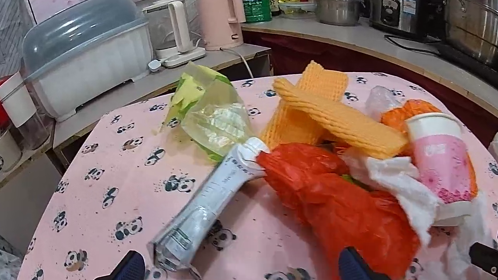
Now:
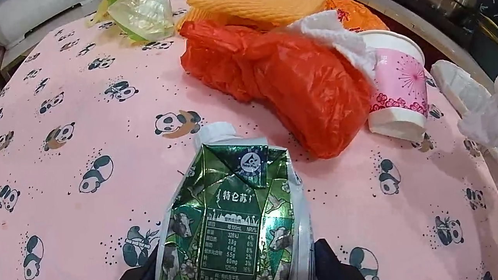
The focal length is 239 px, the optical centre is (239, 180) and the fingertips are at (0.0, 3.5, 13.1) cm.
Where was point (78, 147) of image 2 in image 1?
out of view
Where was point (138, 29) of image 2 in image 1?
[219, 148]
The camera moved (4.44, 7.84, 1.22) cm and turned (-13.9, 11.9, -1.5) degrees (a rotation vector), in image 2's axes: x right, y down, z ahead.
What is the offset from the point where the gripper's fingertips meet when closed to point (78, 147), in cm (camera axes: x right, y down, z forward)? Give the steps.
Match in image 1: out of view, so can't triangulate
Depth ≈ 16.1 cm
Right of the camera ≈ -13.1 cm
Down from the camera ≈ -2.6 cm
From the fingertips = (right, down, depth) − fingertips = (-13.1, -2.6, 16.1) − (0.0, 3.5, 13.1) = (-13.1, -6.1, 3.0) cm
Between the fingers? no
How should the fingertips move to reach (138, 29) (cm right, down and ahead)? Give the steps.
Match in image 1: (219, 148)
Lens distortion: too large to triangulate
Depth ≈ 21.7 cm
Right of the camera ≈ -11.6 cm
Down from the camera ≈ -17.3 cm
From the fingertips = (right, down, depth) − fingertips = (-11.6, -17.3, 21.7) − (0.0, 3.5, 13.1) = (-11.6, -20.8, 8.6) cm
Between the fingers? no
